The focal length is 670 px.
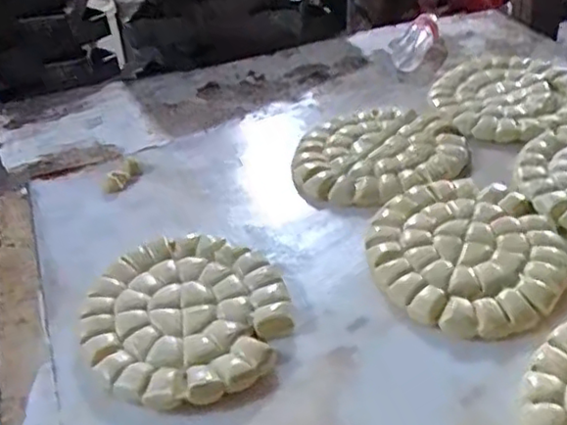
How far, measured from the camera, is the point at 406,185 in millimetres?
1055

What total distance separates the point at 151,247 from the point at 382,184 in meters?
0.375

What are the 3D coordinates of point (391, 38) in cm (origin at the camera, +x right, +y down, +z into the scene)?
(24.2, -39.0, 148.1)

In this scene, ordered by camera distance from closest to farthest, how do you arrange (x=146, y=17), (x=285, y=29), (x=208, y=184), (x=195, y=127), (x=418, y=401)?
(x=418, y=401) → (x=208, y=184) → (x=195, y=127) → (x=146, y=17) → (x=285, y=29)

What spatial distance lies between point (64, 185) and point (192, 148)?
23.5 cm

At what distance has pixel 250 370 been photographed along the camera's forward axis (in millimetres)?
796

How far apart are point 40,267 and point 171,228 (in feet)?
0.655

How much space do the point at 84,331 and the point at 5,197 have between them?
1.364ft

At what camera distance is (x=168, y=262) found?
3.146 ft

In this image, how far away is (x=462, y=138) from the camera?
45.22 inches

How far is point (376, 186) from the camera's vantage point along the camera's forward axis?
3.489ft

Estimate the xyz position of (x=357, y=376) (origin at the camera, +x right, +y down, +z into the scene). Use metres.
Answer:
(0.089, 0.195, 0.787)

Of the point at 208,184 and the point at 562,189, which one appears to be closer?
the point at 562,189

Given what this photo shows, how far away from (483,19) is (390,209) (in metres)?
0.906

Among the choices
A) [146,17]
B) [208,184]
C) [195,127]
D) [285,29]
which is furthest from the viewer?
[285,29]

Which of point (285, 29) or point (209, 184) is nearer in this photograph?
point (209, 184)

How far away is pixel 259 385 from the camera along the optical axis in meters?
0.787

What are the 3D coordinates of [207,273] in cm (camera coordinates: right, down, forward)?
(-10.6, 8.5, 93.3)

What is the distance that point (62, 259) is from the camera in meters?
1.017

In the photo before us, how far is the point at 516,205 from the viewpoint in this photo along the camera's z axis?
100.0 cm

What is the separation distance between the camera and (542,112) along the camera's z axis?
47.53 inches

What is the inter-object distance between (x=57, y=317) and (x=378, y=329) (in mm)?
426
